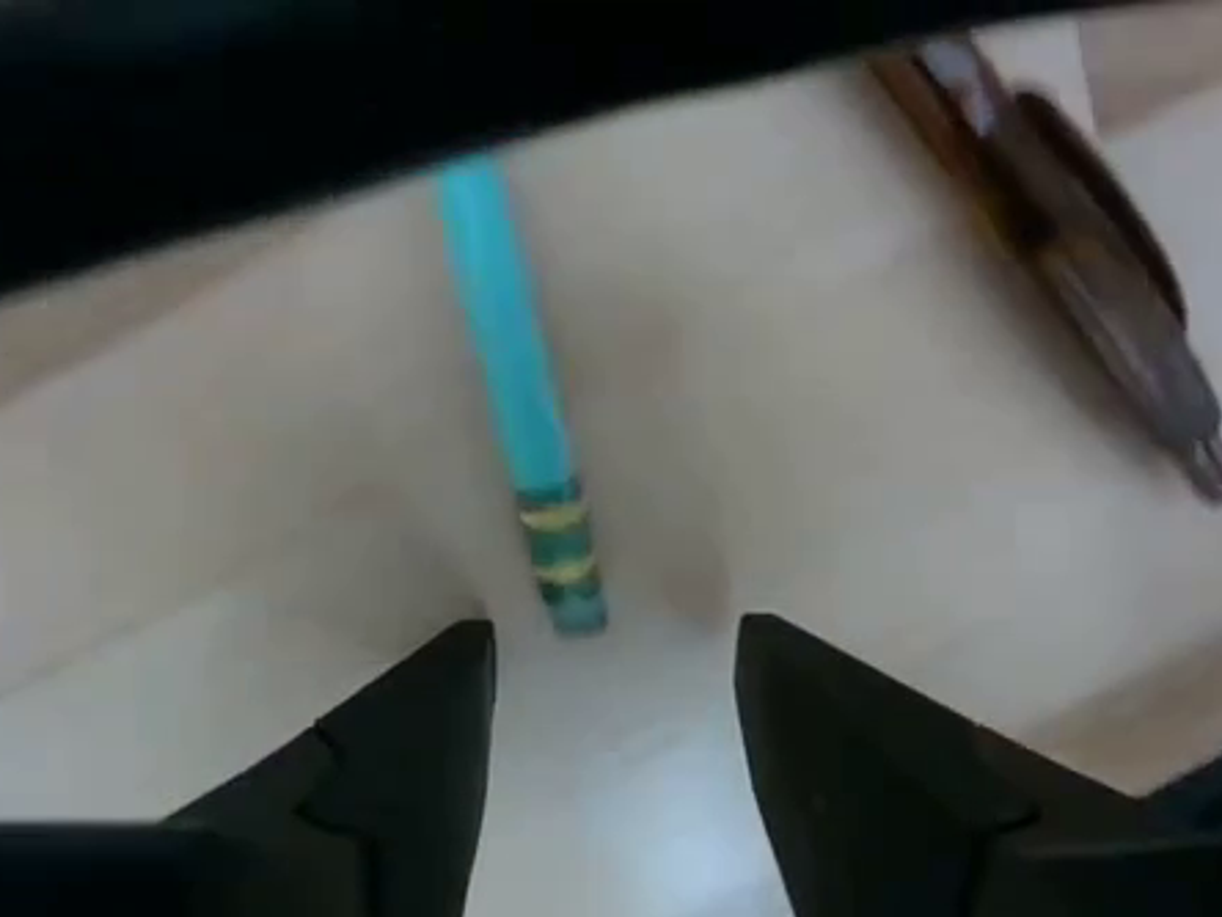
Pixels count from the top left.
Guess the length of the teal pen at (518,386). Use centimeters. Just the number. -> 5.5
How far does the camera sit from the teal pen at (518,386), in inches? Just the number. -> 3.8
